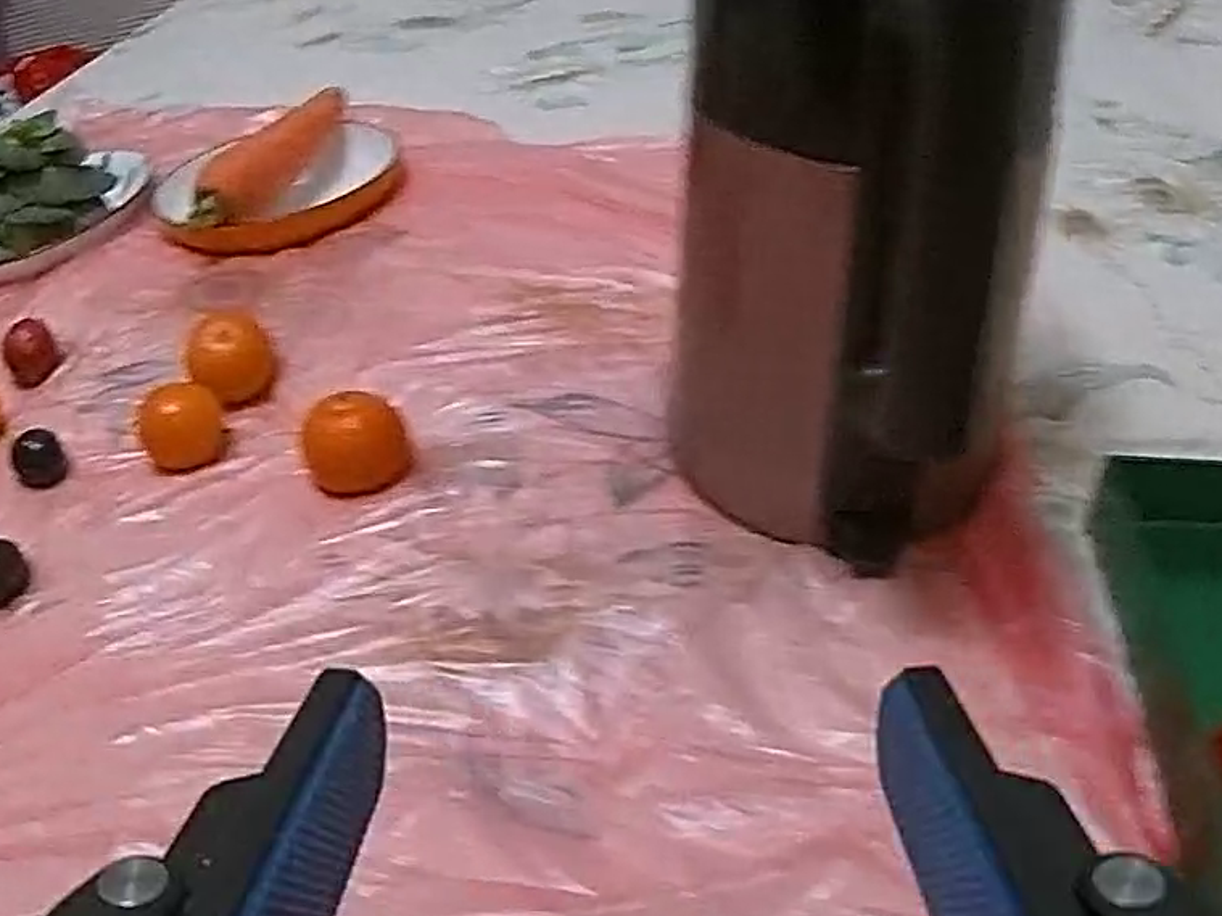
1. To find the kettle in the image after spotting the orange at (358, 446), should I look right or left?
Right.
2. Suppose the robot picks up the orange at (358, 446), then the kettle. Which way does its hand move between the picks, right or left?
Right.
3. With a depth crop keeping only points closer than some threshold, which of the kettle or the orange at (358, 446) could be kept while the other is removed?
The kettle.
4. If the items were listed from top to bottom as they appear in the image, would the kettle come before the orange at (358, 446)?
Yes.
